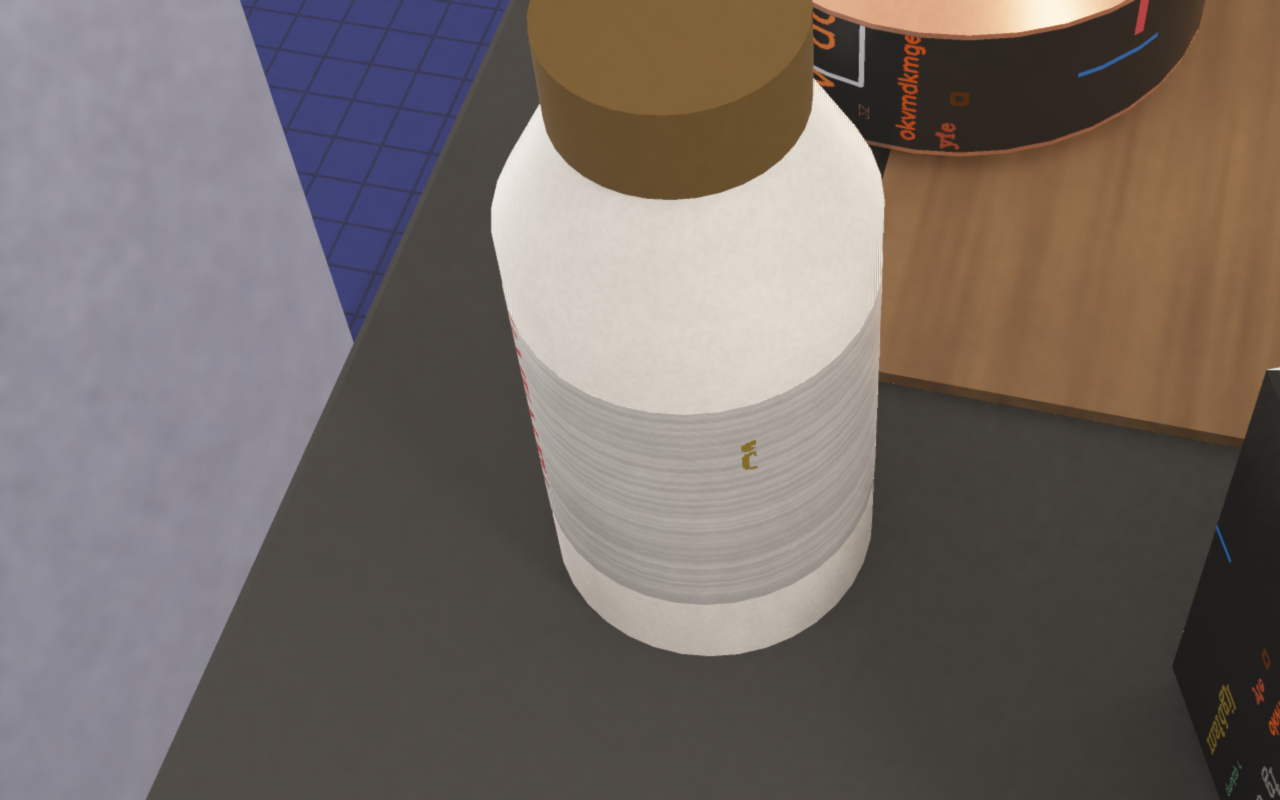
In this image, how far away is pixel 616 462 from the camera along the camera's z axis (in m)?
0.238

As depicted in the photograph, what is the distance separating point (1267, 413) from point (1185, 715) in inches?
2.68

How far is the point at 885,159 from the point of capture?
0.324m

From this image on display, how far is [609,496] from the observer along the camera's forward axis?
246mm

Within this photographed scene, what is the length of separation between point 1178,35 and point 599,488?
0.440ft

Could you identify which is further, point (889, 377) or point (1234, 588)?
point (889, 377)

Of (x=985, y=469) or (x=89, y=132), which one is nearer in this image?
(x=985, y=469)

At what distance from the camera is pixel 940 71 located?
30.0 centimetres

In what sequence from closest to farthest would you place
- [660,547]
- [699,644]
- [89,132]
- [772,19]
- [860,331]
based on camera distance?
[772,19]
[860,331]
[660,547]
[699,644]
[89,132]

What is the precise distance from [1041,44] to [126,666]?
82.4 centimetres

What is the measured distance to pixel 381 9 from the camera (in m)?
1.431

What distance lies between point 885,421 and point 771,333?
0.082 m

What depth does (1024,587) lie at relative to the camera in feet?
0.909

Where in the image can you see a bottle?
(696, 315)

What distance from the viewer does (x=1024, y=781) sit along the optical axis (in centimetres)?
26.0

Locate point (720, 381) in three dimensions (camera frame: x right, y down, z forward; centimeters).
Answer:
(0.9, -0.2, 22.0)

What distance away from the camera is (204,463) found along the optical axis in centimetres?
107.0

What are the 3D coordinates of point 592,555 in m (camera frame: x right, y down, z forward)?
(-0.006, 0.021, 0.264)
